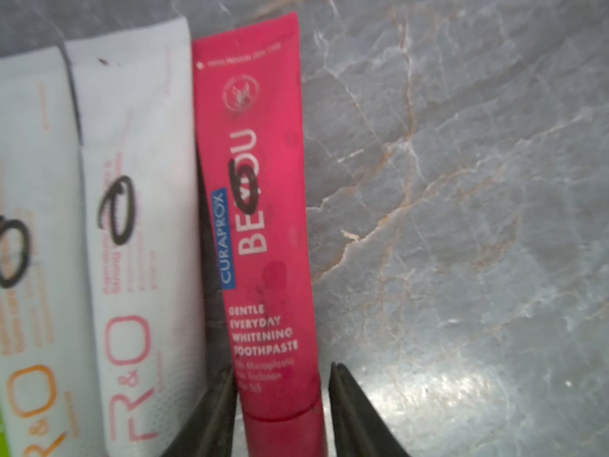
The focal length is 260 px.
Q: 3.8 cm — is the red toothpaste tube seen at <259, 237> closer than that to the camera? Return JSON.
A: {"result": false}
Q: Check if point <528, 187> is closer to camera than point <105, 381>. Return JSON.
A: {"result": false}
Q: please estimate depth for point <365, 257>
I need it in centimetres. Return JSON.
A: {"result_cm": 10.9}
